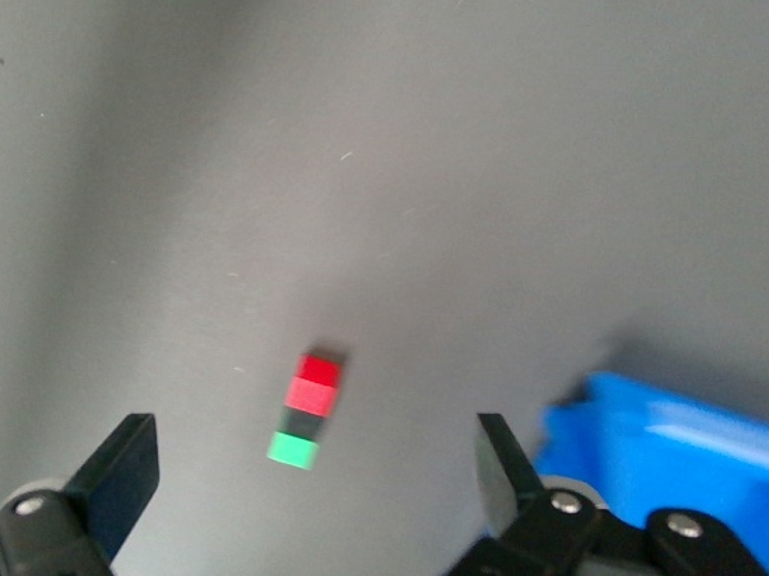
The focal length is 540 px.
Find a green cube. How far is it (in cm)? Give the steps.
Location: (291, 450)
Edge pixels: (272, 444), (313, 457)
Span in the image = sqrt((313 - 272)**2 + (457 - 444)**2) = 43 px
True span ~ 4.2 cm
Depth = focal length * true span / span in the image = 540 * 4.2 / 43 = 52.7 cm
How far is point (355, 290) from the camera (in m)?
0.48
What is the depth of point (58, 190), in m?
0.45
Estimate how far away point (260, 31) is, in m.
0.40
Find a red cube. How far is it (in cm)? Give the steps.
Location: (316, 379)
Edge pixels: (306, 411), (323, 359)
Span in the image = sqrt((323 - 306)**2 + (411 - 359)**2) = 55 px
True span ~ 4.9 cm
Depth = focal length * true span / span in the image = 540 * 4.9 / 55 = 48.1 cm
